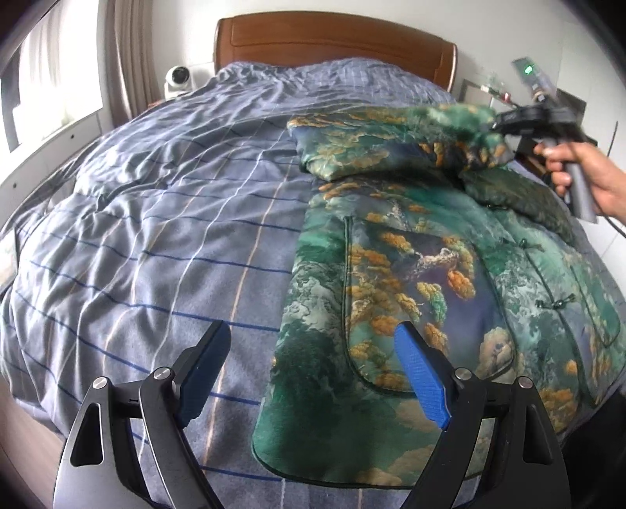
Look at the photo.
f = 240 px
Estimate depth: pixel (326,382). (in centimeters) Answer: 10.3cm
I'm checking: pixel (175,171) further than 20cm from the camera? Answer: yep
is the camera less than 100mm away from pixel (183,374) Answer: yep
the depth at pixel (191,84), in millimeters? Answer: 1246mm
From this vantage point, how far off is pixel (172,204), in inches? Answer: 8.7in
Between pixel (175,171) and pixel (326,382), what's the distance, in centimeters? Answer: 31.4cm
